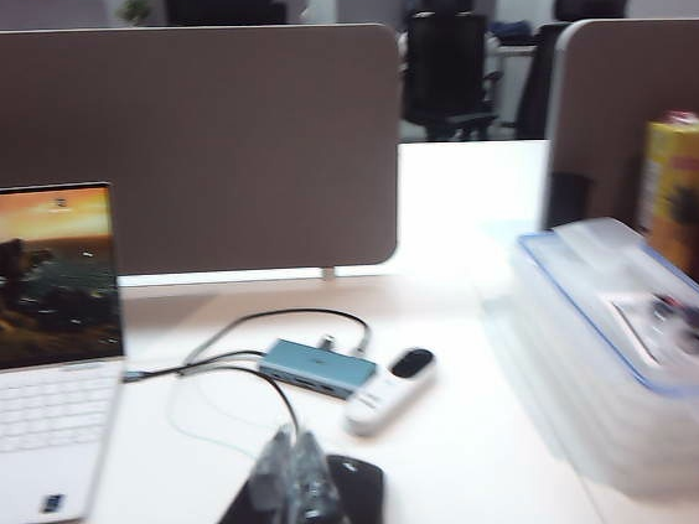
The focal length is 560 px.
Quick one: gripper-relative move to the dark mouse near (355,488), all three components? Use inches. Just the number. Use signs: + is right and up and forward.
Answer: 0.5, -12.2, 7.8
